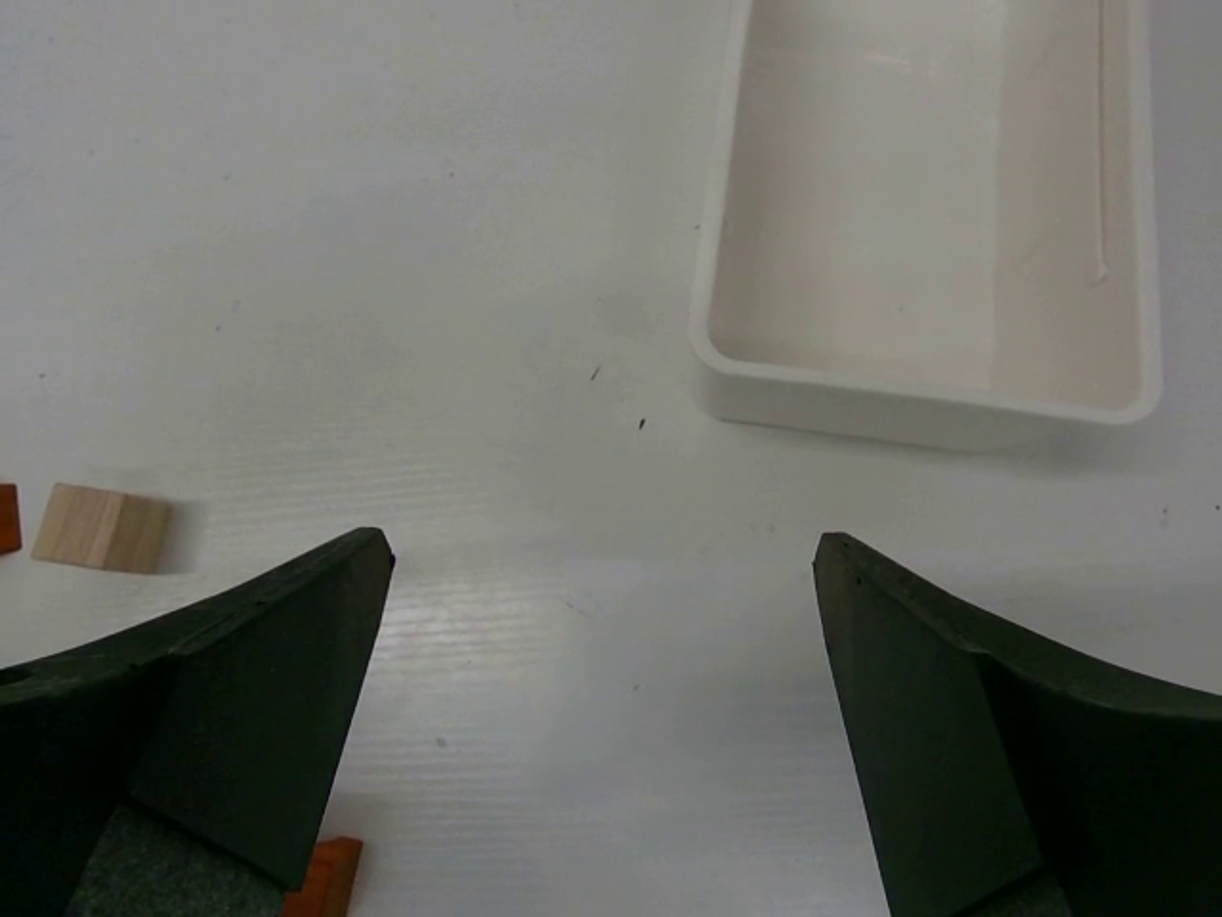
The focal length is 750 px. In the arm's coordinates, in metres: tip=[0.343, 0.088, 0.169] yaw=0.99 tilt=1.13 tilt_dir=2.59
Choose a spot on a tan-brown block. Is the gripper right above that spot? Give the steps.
Tan-brown block: pixel (104, 530)
Where the gripper would land: (633, 600)
Gap right in the picture ≈ -0.198 m
Gap up in the picture ≈ 0.022 m
Picture right, in the arm's axes = (cos(yaw), sin(yaw)) = (cos(0.99), sin(0.99)) = (0.549, 0.836)
Picture up, in the arm's axes = (-sin(yaw), cos(yaw)) = (-0.836, 0.549)
Move = gap right · picture right + gap up · picture up = -0.198 · (0.549, 0.836) + 0.022 · (-0.836, 0.549) = (-0.127, -0.153) m
Goal = tip + move = (0.343, 0.088) + (-0.127, -0.153) = (0.216, -0.065) m
Length of the move = √((-0.127)² + (-0.153)²) = 0.199 m
Lined up (within 0.02 m)? 0.199 ≥ 0.02, so no
